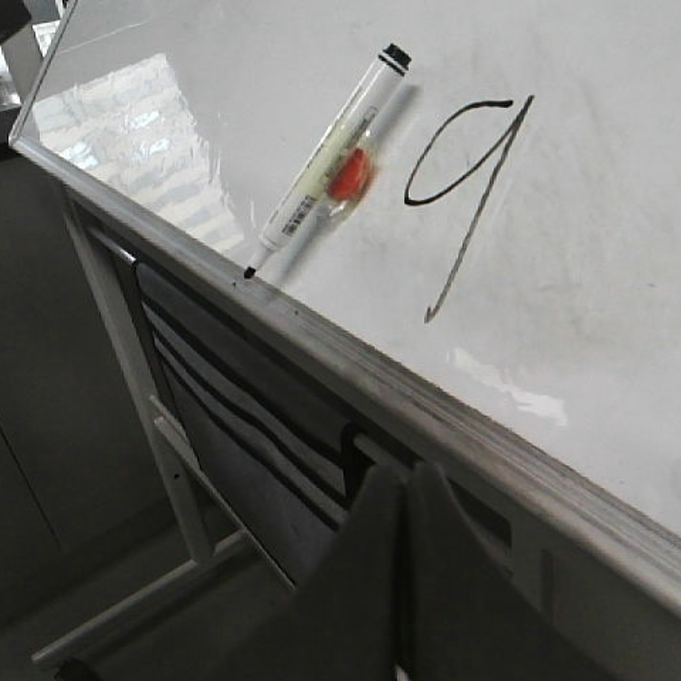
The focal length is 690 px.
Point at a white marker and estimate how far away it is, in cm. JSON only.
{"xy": [388, 70], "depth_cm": 33.0}
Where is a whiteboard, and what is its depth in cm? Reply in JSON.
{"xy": [646, 312], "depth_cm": 23.8}
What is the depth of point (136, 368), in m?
1.005
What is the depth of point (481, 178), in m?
0.303
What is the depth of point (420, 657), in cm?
6.6
